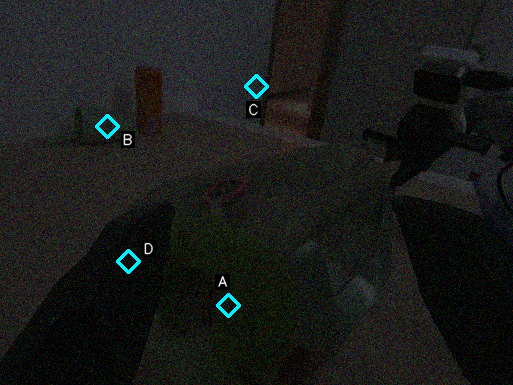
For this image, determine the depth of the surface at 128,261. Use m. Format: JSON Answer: {"answer_m": 0.069}
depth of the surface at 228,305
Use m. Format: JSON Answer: {"answer_m": 0.106}
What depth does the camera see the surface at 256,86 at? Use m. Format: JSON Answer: {"answer_m": 1.216}
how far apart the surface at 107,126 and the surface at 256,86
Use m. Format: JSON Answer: {"answer_m": 0.745}
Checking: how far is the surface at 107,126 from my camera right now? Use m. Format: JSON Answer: {"answer_m": 0.589}
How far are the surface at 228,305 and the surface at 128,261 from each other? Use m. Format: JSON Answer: {"answer_m": 0.047}
